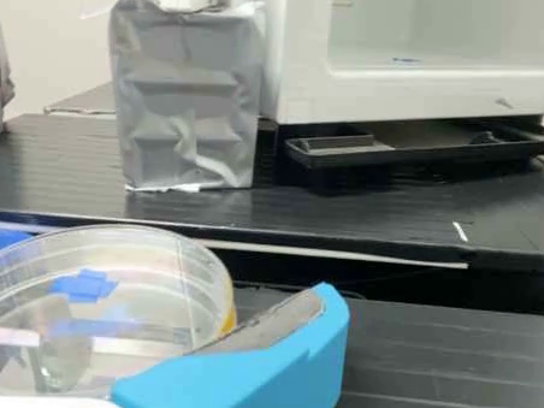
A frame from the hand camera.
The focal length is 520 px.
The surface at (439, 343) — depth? About 18.7 cm.
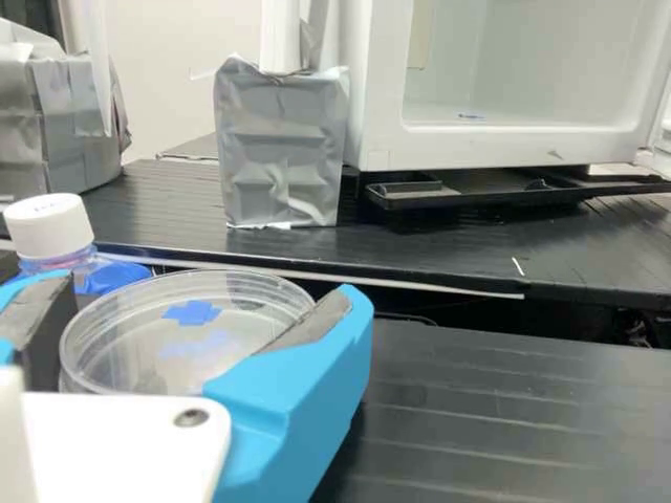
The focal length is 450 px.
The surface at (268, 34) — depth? About 30.9 cm.
